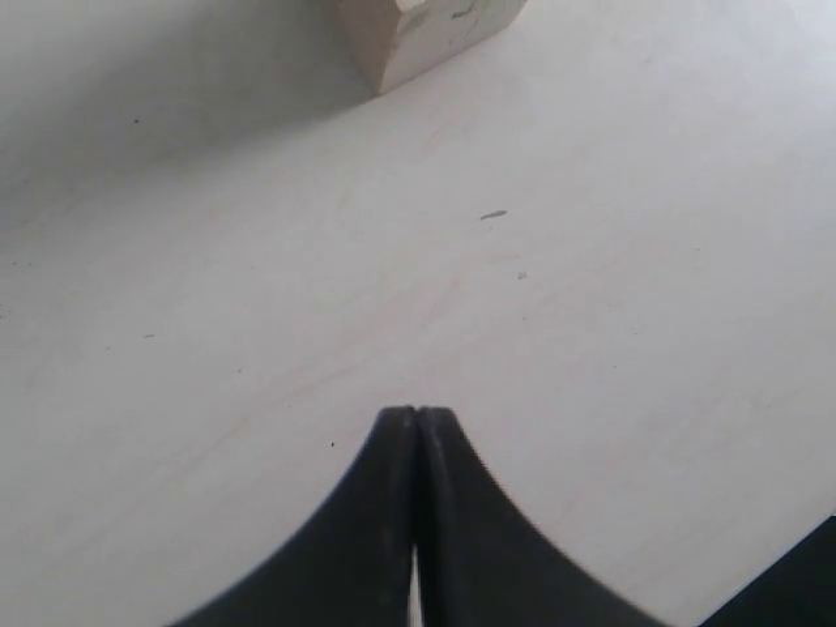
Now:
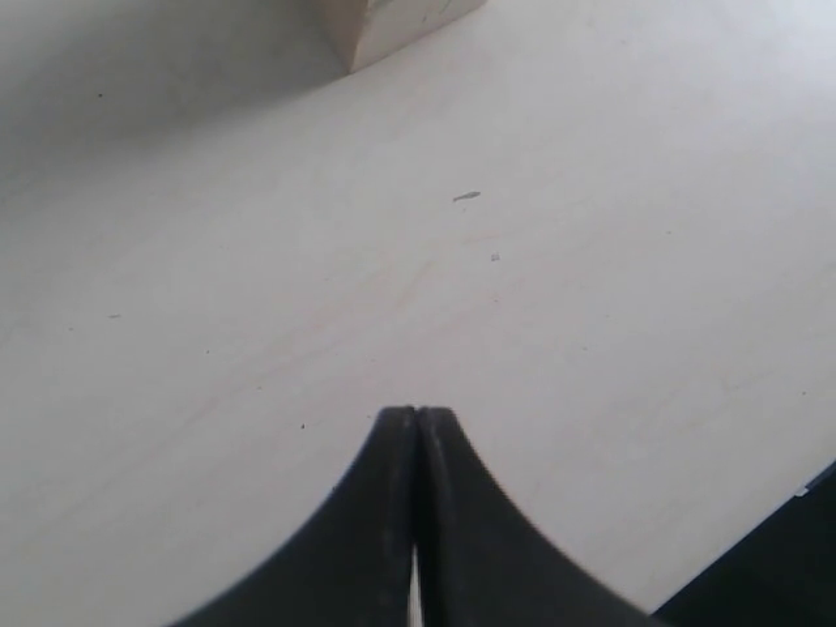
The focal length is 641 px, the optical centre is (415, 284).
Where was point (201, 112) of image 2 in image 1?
[233, 136]
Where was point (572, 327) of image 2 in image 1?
[601, 345]
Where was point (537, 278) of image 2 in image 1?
[565, 296]
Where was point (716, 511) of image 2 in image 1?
[750, 532]
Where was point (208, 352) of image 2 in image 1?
[239, 371]
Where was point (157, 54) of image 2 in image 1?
[190, 80]
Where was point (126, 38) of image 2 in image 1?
[160, 65]
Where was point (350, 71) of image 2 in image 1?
[378, 93]
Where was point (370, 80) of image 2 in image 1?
[397, 101]
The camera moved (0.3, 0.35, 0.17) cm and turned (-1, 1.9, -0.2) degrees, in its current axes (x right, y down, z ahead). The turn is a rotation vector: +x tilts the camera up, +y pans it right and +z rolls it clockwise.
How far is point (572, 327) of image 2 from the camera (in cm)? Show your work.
Match in image 1: (601, 345)
Lens distortion: small
Corrected for the turn = (601, 345) rotated by (1, -1.9, 0.2) degrees = (578, 334)
Disparity in y = 334 - 327 = 7 px, too small to triangulate
Depth: about 30.8 cm
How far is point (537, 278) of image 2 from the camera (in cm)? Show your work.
Match in image 1: (565, 296)
Lens distortion: small
Corrected for the turn = (565, 296) rotated by (1, -1.9, 0.2) degrees = (543, 285)
Disparity in y = 285 - 278 = 7 px, too small to triangulate
Depth: about 30.7 cm
